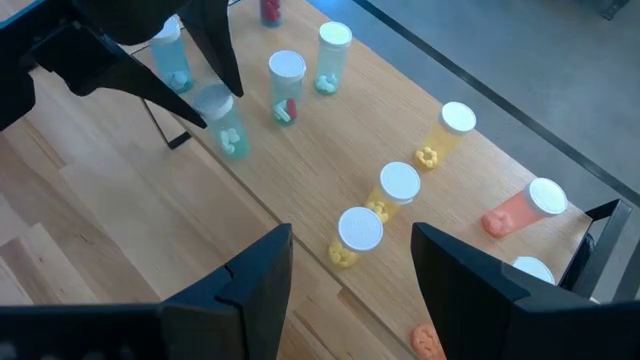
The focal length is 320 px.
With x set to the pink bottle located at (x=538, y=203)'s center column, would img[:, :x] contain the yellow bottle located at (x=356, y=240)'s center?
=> yes
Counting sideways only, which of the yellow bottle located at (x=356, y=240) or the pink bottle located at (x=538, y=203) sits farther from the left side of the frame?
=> the pink bottle
